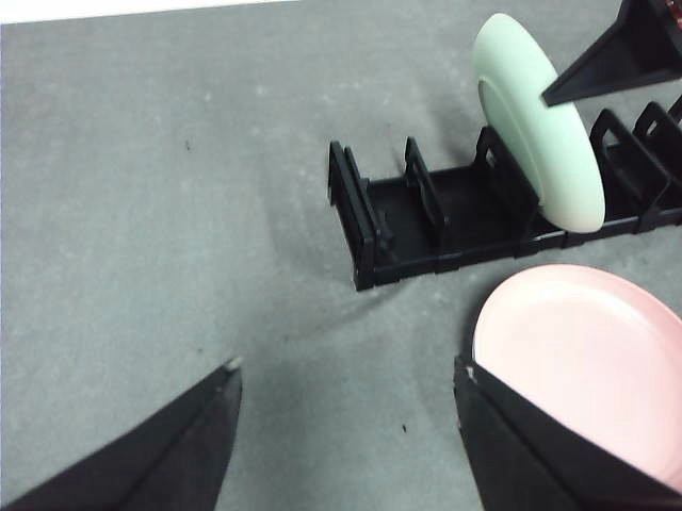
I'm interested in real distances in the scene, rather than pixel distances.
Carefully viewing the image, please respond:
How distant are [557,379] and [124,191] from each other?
1.487 feet

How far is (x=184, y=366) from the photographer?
40.1 centimetres

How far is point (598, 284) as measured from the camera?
452 millimetres

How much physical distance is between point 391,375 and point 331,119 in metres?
0.32

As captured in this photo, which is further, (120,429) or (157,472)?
(120,429)

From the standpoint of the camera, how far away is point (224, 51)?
64.5 cm

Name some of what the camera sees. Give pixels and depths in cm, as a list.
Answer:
- rack [426,228]: 48.0 cm
- pink plate [586,341]: 43.2 cm
- green plate [538,128]: 34.5 cm

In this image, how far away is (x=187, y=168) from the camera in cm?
52.5

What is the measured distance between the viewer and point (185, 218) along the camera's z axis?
0.49m

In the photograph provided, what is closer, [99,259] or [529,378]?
[529,378]

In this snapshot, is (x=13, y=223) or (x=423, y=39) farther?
(x=423, y=39)

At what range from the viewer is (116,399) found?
384 mm

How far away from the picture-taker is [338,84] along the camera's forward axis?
61.9 centimetres

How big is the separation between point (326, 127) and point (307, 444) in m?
0.36

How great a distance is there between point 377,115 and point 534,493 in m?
0.55

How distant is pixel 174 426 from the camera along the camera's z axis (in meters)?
0.09

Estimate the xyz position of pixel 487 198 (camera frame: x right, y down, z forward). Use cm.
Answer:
(14.5, -6.0, 50.6)

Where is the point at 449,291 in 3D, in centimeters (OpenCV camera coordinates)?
(9.5, 3.3, 45.7)
